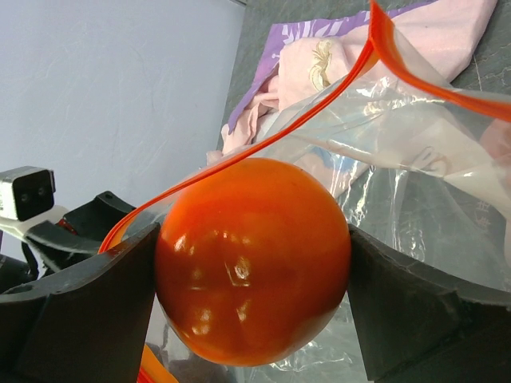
Edge to edge, the glossy orange fruit seen at (254,247) spans eight centimetres.
Of the glossy orange fruit seen at (254,247) and the bag seen at (410,151), the camera is closer to the glossy orange fruit.
